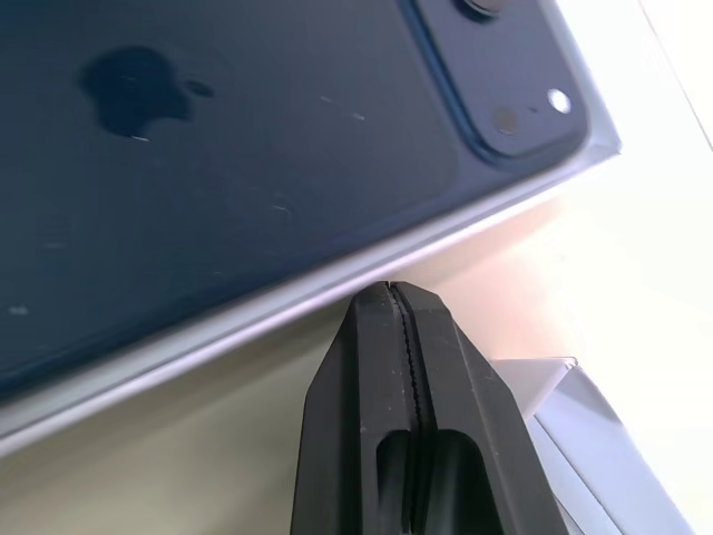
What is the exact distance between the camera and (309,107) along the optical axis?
8.7 cm

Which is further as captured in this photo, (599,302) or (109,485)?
(599,302)

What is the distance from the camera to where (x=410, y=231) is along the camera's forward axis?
93mm

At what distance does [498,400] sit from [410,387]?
0.043 feet

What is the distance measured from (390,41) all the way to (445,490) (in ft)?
0.289

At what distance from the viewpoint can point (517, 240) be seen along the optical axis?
0.127 metres

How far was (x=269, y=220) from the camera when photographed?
0.080m

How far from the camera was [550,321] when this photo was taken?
0.131 meters

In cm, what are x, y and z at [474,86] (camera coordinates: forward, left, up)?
(10.3, -2.9, 4.3)

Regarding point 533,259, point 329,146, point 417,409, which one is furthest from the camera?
point 533,259

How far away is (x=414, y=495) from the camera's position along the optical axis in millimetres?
61

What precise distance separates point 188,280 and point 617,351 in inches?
5.28

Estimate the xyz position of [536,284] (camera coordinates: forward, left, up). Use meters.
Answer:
(0.130, -0.055, -0.005)

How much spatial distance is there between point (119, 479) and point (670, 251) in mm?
188

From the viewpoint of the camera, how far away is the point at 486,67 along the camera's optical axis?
10.6 centimetres

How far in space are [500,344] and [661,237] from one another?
3.61 inches

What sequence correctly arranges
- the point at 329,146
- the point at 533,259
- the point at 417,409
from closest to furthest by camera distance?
the point at 417,409, the point at 329,146, the point at 533,259

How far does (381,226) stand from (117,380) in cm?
5.5

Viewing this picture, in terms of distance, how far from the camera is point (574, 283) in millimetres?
138

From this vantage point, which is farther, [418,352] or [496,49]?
[496,49]

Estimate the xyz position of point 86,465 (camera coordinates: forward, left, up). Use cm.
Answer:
(7.7, 4.7, -3.5)

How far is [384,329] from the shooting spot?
0.239ft

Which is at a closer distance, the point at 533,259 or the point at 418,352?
the point at 418,352
